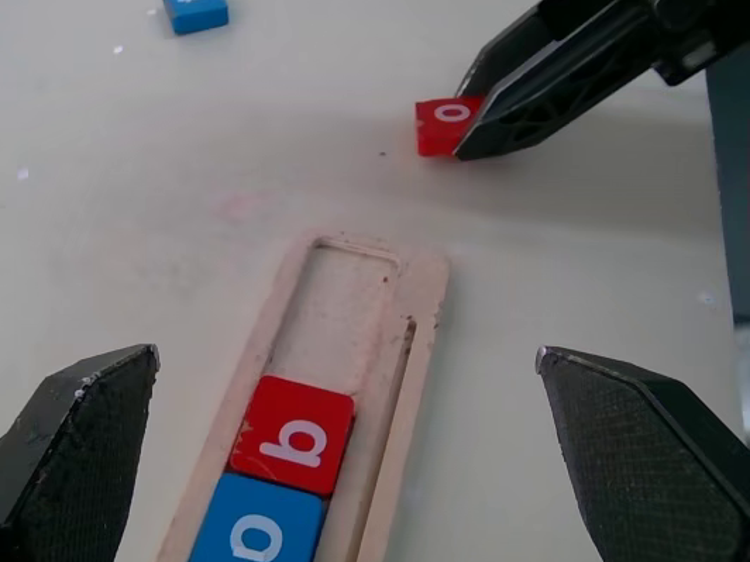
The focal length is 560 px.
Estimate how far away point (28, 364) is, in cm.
19.0
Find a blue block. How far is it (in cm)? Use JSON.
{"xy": [257, 542], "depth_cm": 15.0}
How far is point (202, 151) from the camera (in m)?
0.242
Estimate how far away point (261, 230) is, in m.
0.218
